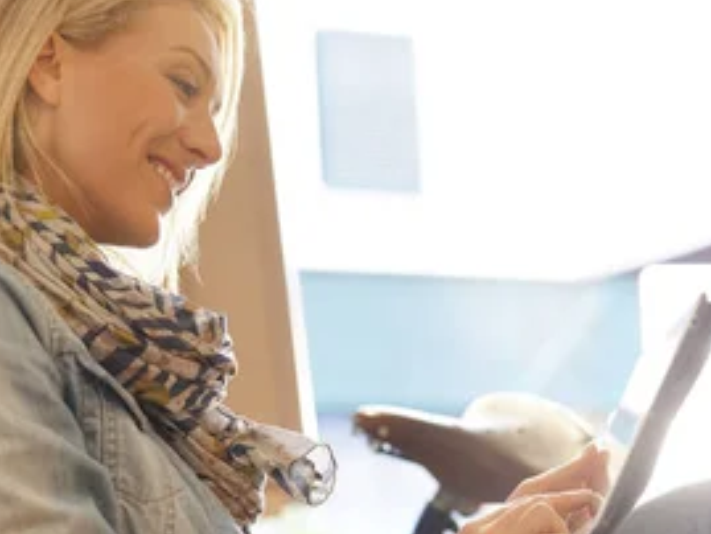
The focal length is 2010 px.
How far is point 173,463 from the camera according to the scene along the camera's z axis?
1530mm

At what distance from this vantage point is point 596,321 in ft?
14.3

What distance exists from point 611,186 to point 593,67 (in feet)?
0.86

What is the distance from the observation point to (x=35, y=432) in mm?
1355

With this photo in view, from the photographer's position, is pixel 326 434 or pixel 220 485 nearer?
pixel 220 485

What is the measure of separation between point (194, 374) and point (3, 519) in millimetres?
279

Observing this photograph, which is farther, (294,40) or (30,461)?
(294,40)

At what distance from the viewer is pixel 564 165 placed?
438 centimetres

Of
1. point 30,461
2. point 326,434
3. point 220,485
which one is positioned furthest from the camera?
point 326,434

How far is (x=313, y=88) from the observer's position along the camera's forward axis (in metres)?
4.12

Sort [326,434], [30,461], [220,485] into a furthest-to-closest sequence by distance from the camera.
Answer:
1. [326,434]
2. [220,485]
3. [30,461]

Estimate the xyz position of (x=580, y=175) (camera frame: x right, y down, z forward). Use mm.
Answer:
(486, -198, 4395)

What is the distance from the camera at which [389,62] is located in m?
4.17

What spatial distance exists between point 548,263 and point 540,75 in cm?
40

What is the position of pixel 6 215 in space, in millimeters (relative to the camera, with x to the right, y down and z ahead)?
(-272, -40, 1559)

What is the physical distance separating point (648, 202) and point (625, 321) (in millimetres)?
280

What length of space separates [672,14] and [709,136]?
0.28 metres

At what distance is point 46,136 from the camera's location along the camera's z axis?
5.54 feet

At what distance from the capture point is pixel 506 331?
4289 millimetres

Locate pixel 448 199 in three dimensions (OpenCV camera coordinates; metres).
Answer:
(0.19, -0.14, 4.26)

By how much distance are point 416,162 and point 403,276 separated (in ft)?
0.79

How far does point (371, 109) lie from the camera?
4.17 metres

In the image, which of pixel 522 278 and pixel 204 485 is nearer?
pixel 204 485
